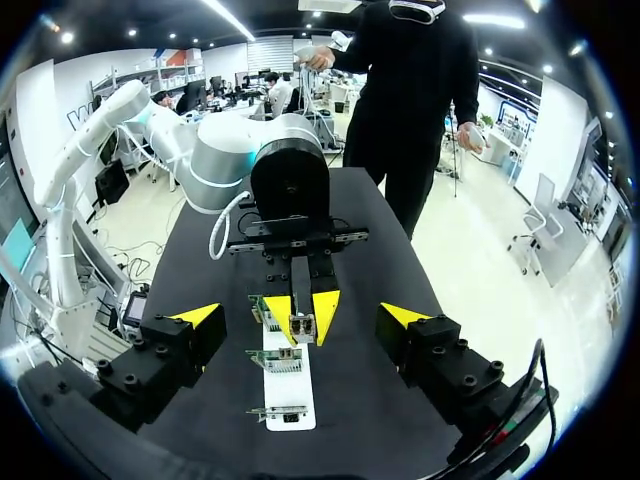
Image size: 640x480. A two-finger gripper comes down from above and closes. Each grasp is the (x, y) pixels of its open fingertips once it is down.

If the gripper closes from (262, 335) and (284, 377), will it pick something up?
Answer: Yes

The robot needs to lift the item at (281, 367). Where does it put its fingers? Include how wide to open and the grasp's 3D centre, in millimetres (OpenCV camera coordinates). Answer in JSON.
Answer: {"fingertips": [[247, 348], [305, 363]], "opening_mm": 73, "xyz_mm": [-40, 147, 221]}

